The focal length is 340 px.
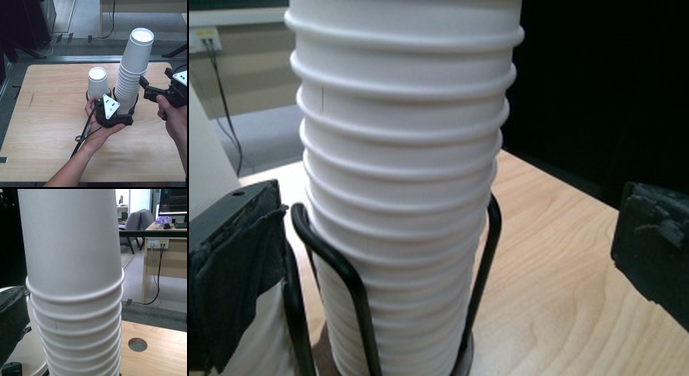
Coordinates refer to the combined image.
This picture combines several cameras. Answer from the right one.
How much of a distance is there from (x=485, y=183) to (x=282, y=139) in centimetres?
205.7

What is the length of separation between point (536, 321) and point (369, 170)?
8.38 inches

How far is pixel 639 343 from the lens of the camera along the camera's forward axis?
0.26 m

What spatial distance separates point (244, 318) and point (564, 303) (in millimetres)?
268

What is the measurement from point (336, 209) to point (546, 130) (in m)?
1.23

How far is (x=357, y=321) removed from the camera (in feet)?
0.52

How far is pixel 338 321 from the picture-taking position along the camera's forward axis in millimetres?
169

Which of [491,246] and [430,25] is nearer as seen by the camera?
[430,25]

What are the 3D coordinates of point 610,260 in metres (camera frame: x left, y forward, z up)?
(-0.161, 0.332, -0.069)

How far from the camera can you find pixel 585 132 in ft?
3.74

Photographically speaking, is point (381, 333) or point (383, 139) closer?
point (383, 139)

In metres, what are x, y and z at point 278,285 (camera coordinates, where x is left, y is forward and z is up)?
(0.059, 0.120, -0.036)

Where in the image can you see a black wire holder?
[335,257]

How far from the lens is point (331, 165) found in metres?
0.12

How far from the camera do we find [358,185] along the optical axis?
121mm

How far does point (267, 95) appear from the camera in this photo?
55.49 inches

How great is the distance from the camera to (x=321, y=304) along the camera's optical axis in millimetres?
264

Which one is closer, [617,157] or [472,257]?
[472,257]
